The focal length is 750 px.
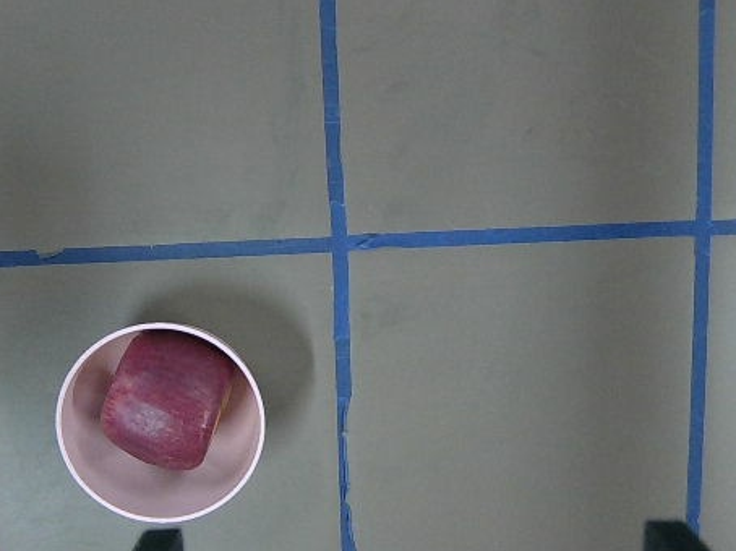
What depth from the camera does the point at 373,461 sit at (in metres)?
0.495

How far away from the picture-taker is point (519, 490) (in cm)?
50.3

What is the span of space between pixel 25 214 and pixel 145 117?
0.096 metres

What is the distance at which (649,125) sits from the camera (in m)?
0.475

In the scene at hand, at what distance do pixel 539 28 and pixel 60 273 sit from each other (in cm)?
33.2

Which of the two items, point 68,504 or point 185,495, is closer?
point 185,495

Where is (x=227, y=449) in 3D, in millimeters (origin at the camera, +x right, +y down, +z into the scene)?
(-87, 109, 468)

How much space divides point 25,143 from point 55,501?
0.756ft

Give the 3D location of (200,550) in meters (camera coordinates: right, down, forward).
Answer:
(-0.111, 0.182, 0.498)

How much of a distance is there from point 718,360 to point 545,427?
0.401 ft

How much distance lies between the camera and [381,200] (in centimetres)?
47.1

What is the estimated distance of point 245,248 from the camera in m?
0.470

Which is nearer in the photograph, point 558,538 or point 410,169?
point 410,169

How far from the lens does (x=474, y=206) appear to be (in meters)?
0.475

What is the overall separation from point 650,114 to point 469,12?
0.429ft

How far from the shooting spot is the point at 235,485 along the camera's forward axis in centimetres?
43.6

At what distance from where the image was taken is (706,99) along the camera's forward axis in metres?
0.475

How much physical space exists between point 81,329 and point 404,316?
0.204 m

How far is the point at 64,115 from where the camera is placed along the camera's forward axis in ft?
1.481

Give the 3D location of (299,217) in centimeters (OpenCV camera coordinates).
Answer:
(-4.3, -3.6, 46.9)
